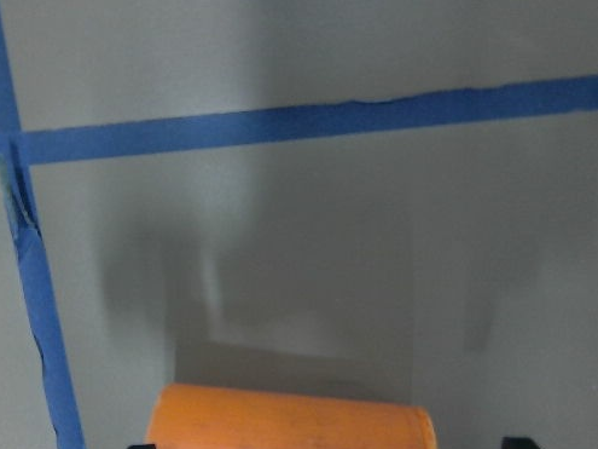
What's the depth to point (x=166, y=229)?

Somewhere near 17.6 centimeters.

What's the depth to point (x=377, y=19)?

Somewhere near 16.4 centimeters.

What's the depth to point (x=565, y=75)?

Somewhere near 16.6 centimeters.

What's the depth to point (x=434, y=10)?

Somewhere near 16.3 centimeters.

